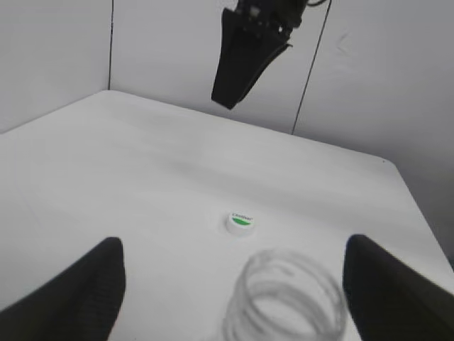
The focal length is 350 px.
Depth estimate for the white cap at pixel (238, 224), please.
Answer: 35.5 centimetres
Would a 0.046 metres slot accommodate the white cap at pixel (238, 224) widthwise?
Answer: yep
